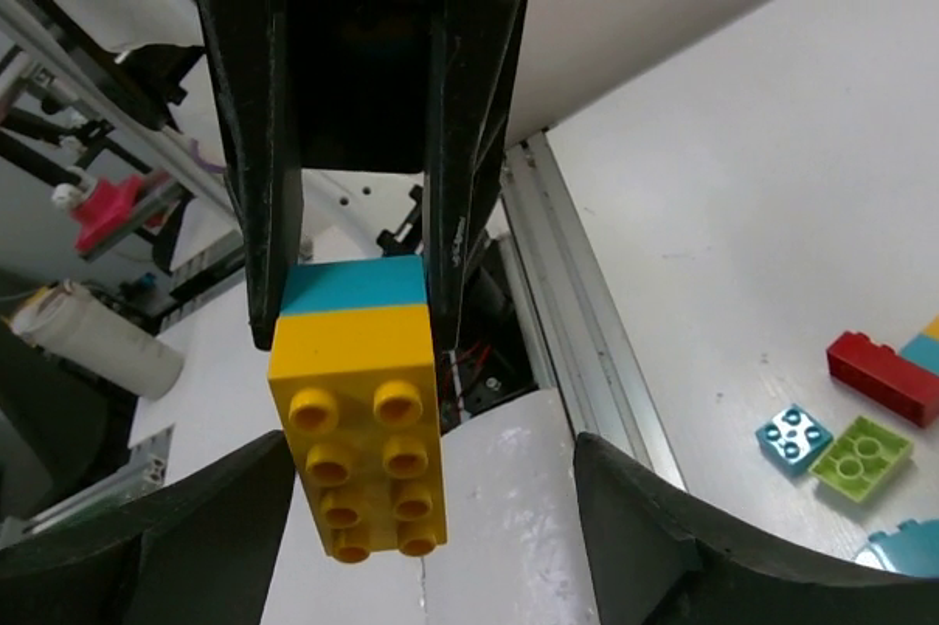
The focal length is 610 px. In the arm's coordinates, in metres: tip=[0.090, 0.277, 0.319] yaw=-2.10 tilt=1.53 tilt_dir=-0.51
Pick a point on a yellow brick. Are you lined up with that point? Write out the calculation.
Yellow brick: at (362, 427)
Going straight down, the gripper lands at: (431, 445)
Error right in the image ≈ 0.002 m
Error up in the image ≈ -0.012 m (measured parallel to the ground, though from here the point appears above the landing spot)
Image right, in the arm's axes = (cos(yaw), sin(yaw)) = (cos(-2.10), sin(-2.10)) = (-0.505, -0.863)
Image up, in the arm's axes = (-sin(yaw), cos(yaw)) = (0.863, -0.505)
Move = error right × image right + error up × image up = 0.002 × (-0.505, -0.863) + (-0.012) × (0.863, -0.505) = (-0.011, 0.004) m
Goal = tip + move = (0.090, 0.277) + (-0.011, 0.004) = (0.079, 0.281) m
Distance to move = √((-0.011)² + 0.004²) = 0.012 m
Lined up (within 0.02 m)? 0.012 < 0.02, so yes
